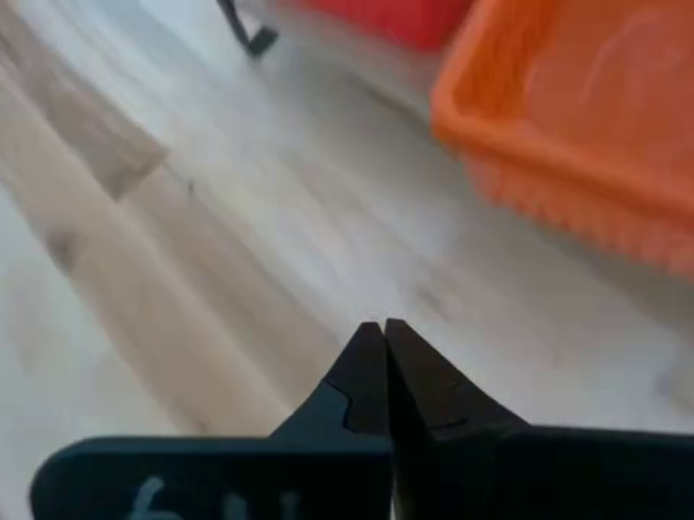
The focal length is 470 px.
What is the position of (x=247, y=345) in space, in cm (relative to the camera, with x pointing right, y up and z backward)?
(-4.5, -3.9, -21.1)

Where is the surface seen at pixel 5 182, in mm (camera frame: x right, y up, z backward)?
(-194, 44, -256)

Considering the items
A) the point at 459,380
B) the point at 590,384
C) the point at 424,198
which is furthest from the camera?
the point at 424,198

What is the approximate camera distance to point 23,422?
21.7 cm

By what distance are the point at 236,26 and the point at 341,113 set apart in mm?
77

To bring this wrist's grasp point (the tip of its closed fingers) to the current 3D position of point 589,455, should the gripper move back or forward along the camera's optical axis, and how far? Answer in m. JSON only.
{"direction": "back", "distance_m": 0.074}

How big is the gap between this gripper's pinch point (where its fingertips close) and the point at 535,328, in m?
0.11

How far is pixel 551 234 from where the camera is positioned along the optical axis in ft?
0.67

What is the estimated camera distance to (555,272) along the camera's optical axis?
0.20 m

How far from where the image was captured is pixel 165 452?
0.03m

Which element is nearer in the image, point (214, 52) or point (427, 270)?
point (427, 270)

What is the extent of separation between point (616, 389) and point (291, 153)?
0.577 feet

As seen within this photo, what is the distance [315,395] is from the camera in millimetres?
69

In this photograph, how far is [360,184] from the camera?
224 mm

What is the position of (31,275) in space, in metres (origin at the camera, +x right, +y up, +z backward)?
(-0.166, -0.008, -0.238)

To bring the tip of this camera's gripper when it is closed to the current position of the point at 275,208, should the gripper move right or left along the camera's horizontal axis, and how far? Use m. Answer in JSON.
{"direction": "left", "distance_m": 0.041}

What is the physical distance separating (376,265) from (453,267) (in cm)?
3.4

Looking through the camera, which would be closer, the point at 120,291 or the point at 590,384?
the point at 590,384

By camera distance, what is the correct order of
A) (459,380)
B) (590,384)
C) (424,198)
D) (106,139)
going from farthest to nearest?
(106,139) > (424,198) > (590,384) > (459,380)

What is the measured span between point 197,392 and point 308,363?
5.3cm

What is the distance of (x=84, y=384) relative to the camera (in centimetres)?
21.7

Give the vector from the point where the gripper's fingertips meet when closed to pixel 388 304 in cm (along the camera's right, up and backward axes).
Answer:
(1.1, 0.0, -9.7)

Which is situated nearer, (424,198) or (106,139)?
(424,198)

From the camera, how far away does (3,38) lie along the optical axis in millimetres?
286

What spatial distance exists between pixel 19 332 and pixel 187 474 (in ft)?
0.82

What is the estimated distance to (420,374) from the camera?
0.254ft

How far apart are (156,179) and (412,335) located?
194mm
